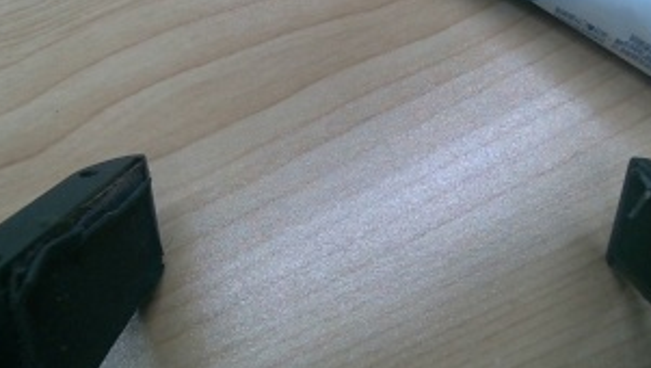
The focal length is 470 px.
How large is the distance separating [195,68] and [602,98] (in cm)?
10.2

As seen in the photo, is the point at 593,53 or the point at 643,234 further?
the point at 593,53

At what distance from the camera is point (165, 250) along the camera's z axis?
10.1 cm

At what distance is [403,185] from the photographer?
0.105m

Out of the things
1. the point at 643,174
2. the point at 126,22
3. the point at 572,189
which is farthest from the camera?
the point at 126,22

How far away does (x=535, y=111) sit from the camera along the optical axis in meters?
0.112

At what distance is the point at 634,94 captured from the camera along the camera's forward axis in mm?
113

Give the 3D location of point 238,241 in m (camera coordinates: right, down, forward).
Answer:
(-0.018, 0.012, 0.102)

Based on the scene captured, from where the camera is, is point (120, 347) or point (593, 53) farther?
point (593, 53)

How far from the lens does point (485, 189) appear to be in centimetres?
10.4

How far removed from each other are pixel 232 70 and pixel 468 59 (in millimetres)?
60

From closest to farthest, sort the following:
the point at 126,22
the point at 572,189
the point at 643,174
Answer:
the point at 643,174
the point at 572,189
the point at 126,22

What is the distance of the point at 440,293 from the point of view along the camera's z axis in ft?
0.315

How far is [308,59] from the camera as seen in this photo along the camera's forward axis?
0.390ft

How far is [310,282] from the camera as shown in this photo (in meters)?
0.098

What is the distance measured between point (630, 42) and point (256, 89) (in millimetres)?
89

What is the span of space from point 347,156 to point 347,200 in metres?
0.011

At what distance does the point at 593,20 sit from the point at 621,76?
1.8cm

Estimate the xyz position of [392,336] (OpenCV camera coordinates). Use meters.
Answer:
(0.014, 0.030, 0.093)

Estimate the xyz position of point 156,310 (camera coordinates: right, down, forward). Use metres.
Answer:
(-0.034, 0.026, 0.097)

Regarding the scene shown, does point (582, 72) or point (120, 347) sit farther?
point (582, 72)

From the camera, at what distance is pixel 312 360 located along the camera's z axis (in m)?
0.092

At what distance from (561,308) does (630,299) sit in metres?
0.015
